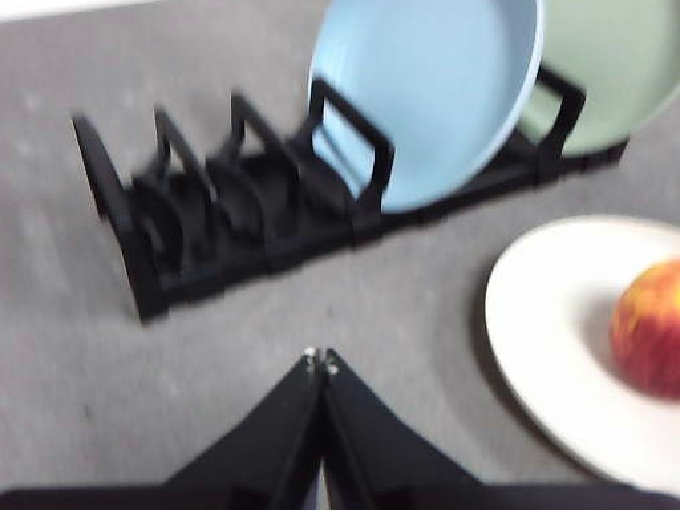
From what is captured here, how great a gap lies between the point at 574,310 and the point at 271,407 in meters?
0.323

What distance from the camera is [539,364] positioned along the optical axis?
1.137 ft

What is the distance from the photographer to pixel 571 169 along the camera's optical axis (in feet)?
1.622

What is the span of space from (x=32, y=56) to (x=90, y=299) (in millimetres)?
352

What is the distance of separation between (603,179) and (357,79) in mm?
216

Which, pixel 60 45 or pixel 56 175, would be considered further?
pixel 60 45

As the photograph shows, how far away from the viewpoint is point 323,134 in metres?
0.465

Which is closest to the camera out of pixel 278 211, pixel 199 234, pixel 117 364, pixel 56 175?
pixel 117 364

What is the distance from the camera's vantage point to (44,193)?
17.41 inches

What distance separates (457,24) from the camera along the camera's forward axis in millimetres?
409

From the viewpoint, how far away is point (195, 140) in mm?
507

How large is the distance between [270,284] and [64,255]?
139 millimetres

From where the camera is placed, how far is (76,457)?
0.297 meters

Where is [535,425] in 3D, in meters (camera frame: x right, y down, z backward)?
(0.105, 0.092, -0.329)

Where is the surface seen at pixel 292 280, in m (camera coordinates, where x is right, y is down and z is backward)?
(-0.031, 0.017, -0.395)

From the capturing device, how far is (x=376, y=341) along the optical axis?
14.26 inches

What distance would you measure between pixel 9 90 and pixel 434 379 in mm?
461

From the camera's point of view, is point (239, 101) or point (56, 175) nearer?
point (239, 101)

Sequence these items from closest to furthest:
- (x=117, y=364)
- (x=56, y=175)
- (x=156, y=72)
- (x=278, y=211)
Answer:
(x=117, y=364) → (x=278, y=211) → (x=56, y=175) → (x=156, y=72)

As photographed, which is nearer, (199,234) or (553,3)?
(199,234)

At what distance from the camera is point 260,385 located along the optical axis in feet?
1.099

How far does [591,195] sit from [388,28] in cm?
20.5

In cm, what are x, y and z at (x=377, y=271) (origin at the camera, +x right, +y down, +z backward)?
(2.5, 1.1, -40.6)
